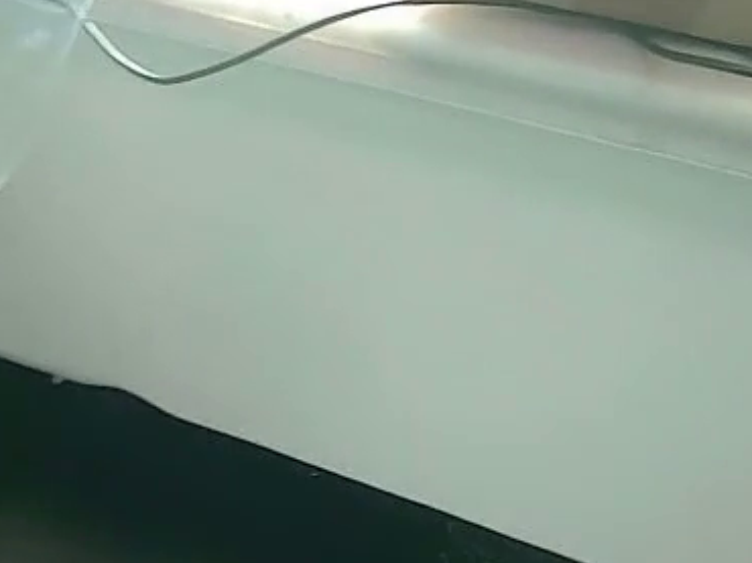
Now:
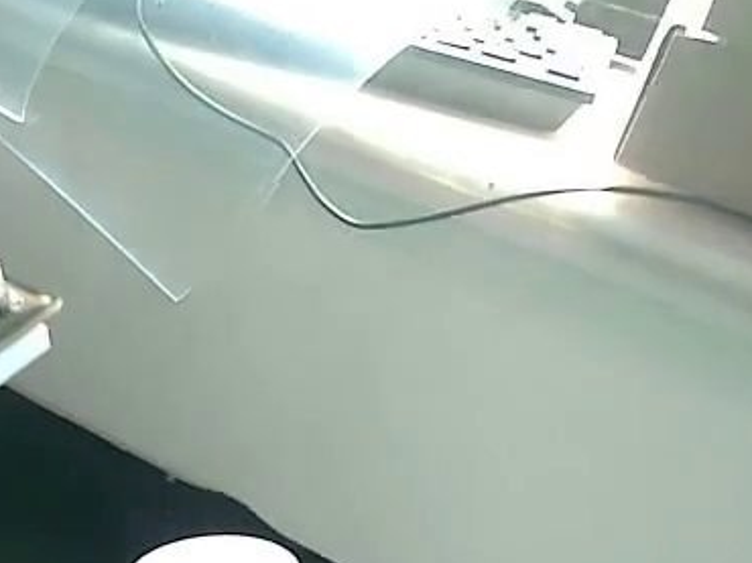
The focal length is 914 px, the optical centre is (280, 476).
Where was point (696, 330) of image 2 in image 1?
[516, 138]
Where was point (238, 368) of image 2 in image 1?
[88, 257]
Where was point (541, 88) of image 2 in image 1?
out of view
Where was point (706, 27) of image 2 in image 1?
out of view
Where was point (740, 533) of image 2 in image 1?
[595, 339]
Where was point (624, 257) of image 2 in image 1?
[434, 72]
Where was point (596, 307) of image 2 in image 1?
[417, 131]
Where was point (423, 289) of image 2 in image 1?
[247, 141]
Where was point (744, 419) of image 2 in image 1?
[579, 224]
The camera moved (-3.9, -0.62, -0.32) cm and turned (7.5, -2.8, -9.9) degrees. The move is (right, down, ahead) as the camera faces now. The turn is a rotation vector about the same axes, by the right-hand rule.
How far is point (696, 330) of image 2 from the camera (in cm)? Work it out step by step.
In image 1: (516, 138)
Lens distortion: small
Without the rotation = (516, 138) rotated by (-7.5, 2.8, 9.9) degrees = (598, 312)
Disparity in x = 598 - 696 = -98 px
Pixels from centre = 598 - 280 = 318 px
Depth = (focal length * move right - pixels from centre * move ahead) / disparity = (914 * (-3.9) - 318 * (-0.32)) / (-98) = (-3564.6 - (-101.76)) / (-98) = -3462.84 / (-98) = 35.3 cm
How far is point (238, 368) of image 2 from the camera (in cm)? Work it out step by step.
In image 1: (88, 257)
Lens distortion: small
Without the rotation = (88, 257) rotated by (-7.5, 2.8, 9.9) degrees = (167, 356)
Disparity in x = 167 - 238 = -71 px
Pixels from centre = 167 - 280 = -113 px
Depth = (focal length * move right - pixels from centre * move ahead) / disparity = (914 * (-3.9) - (-113) * (-0.32)) / (-71) = (-3564.6 - 36.16) / (-71) = -3600.76 / (-71) = 50.7 cm
